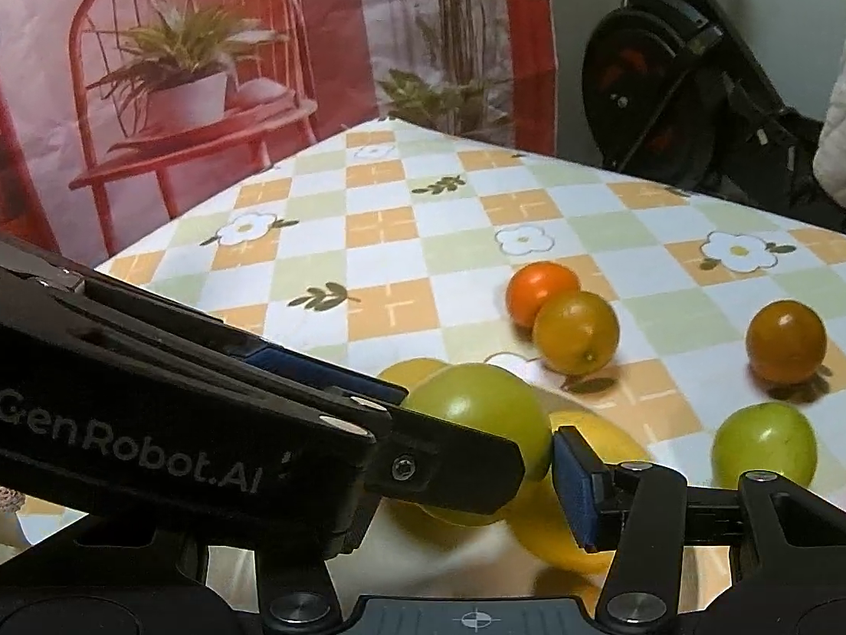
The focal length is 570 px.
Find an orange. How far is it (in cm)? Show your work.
Pixel: (536, 280)
Edge pixels: (508, 311), (565, 266)
Size in pixels = √((565 − 508)² + (311 − 266)²) = 73 px
True size ≈ 4.0 cm
Depth = focal length × true size / size in pixels = 570 × 4.0 / 73 = 31.2 cm
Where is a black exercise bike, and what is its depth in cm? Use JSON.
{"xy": [680, 103], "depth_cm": 113.7}
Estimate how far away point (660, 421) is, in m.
0.26
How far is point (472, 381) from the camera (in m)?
0.14
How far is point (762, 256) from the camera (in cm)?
37.1
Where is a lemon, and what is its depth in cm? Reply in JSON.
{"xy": [536, 519], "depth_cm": 16.4}
